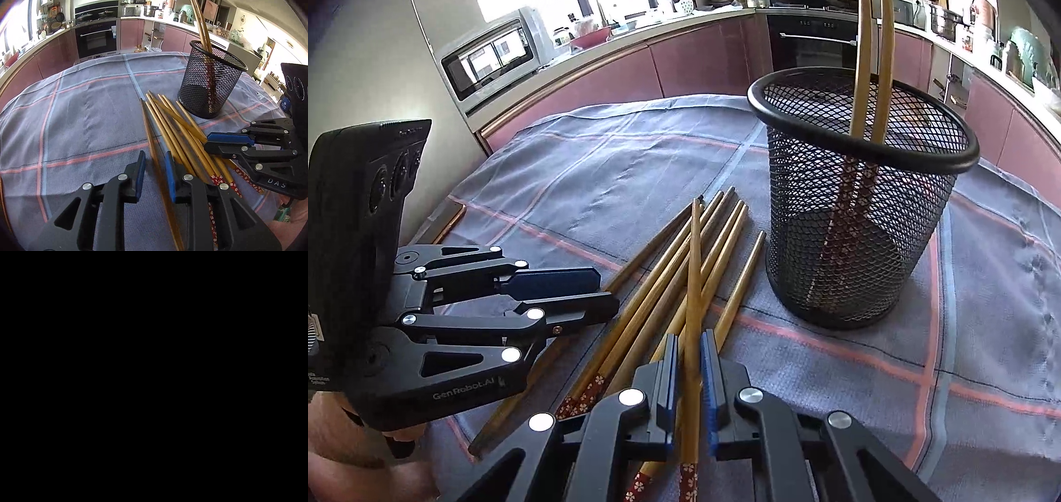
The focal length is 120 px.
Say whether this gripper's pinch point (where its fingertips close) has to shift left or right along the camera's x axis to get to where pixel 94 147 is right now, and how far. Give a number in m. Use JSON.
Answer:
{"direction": "left", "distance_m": 0.070}

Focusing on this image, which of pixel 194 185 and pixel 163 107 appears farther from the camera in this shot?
pixel 163 107

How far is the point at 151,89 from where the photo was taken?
20.0 centimetres

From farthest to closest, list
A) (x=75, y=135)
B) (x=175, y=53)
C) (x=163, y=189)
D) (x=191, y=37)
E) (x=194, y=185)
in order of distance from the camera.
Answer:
(x=191, y=37)
(x=175, y=53)
(x=75, y=135)
(x=163, y=189)
(x=194, y=185)

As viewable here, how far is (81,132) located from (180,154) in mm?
129

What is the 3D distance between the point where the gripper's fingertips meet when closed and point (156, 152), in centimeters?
0.5

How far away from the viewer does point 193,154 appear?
13.4 cm

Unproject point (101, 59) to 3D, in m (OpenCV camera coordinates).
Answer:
(-0.130, -0.161, 0.238)

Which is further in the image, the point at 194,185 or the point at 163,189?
the point at 163,189

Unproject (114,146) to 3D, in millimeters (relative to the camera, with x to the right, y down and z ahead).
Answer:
(-46, 25, 131)

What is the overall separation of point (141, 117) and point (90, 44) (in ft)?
7.544

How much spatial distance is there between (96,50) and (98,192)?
7.904ft

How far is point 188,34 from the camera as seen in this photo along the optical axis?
0.734 metres

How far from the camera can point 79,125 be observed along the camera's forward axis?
0.139m

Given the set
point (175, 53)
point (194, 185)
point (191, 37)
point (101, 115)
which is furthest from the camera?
point (191, 37)

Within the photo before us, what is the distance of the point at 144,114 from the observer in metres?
0.164

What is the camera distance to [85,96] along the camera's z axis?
17.2 cm

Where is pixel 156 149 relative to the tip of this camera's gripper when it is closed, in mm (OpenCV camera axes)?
(2, -6, 5)

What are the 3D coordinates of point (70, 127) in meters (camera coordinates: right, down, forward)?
(-0.119, 0.003, 0.135)

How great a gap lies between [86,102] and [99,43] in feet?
7.331

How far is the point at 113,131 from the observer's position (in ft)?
0.466

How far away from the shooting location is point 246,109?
203 millimetres

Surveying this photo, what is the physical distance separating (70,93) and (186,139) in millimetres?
211

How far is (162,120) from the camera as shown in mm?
158

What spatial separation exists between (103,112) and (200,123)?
0.464ft

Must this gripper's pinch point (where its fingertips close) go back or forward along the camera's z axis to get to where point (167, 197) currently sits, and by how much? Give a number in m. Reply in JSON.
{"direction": "back", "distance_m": 0.027}

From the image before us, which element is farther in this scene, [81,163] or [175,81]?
[175,81]
